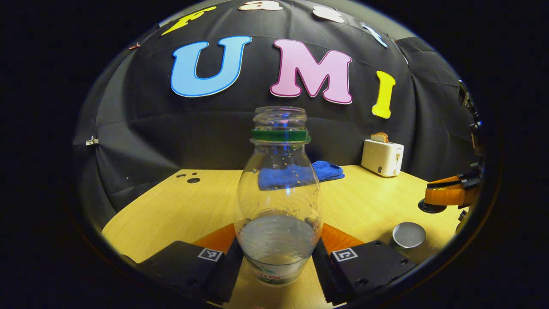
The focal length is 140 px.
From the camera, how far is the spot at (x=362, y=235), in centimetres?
17.9 centimetres.
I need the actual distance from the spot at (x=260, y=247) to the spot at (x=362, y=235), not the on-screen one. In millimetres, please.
228 millimetres.
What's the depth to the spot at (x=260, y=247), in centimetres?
7.4 centimetres.
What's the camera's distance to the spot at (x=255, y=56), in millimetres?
355 millimetres.
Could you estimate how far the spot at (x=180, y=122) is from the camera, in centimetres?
40.3 centimetres.
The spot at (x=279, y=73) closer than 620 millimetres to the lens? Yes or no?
Yes.
